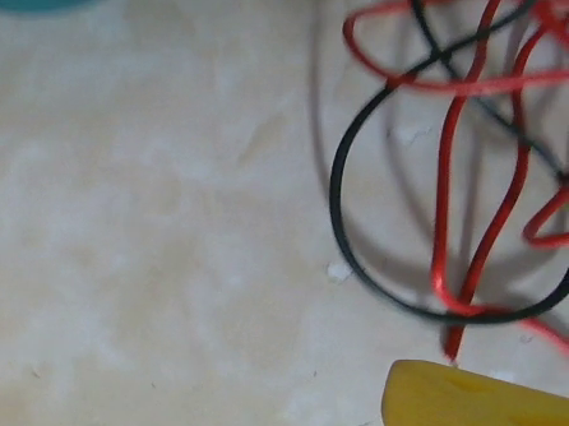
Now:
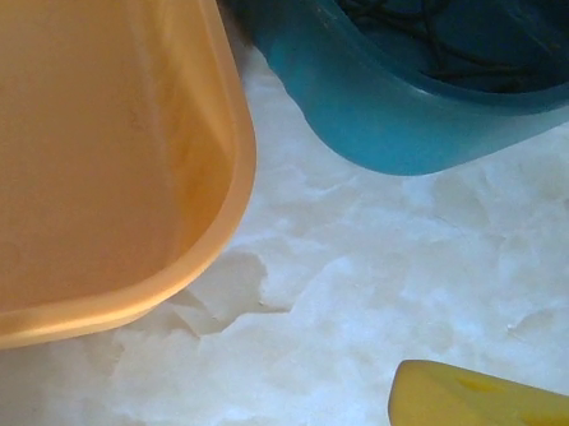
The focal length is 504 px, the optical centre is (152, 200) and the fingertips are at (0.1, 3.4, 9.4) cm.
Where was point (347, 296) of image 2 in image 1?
[47, 189]
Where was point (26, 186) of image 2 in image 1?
out of view
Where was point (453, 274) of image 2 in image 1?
[168, 115]
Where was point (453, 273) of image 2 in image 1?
[168, 113]
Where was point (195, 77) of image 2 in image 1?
out of view
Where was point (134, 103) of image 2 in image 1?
out of view
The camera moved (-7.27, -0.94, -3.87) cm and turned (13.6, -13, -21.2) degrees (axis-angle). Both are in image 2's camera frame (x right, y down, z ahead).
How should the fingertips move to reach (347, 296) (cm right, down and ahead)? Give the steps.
Match in image 1: (47, 189)
Lens distortion: small
Without the rotation = (47, 189) rotated by (-13.6, 13, 21.2) degrees = (149, 291)
Disparity in x = 149 - 347 = -198 px
Pixels from centre = 149 - 152 = -3 px
Depth = (focal length · move right - pixels from centre · move ahead) / disparity = (504 · (-7.27) - (-3) · (-3.87)) / (-198) = (-3664.08 - 11.61) / (-198) = -3675.69 / (-198) = 18.6 cm
Right of the camera = (x - centre x) · depth / focal length = (347 - 152) · 18.6 / 504 = 7.2 cm
Down from the camera = (y - centre y) · depth / focal length = (296 - 200) · 18.6 / 504 = 3.5 cm
From the fingertips = (right, down, depth) - fingertips = (7.2, 3.5, 18.6) - (0.1, 3.4, 9.4) = (7.1, 0.1, 9.2) cm
Between the fingers? no
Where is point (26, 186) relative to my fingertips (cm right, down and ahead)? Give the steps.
Match in image 1: out of view, so can't triangulate
Estimated depth ≈ 19.8 cm
Right of the camera = (x - centre x) · depth / focal length = (26 - 152) · 19.8 / 504 = -5.0 cm
Down from the camera = (y - centre y) · depth / focal length = (186 - 200) · 19.8 / 504 = -0.5 cm
From the fingertips = (right, down, depth) - fingertips = (-5.0, -0.5, 19.8) - (0.1, 3.4, 9.4) = (-5.1, -3.9, 10.4) cm
Between the fingers? no
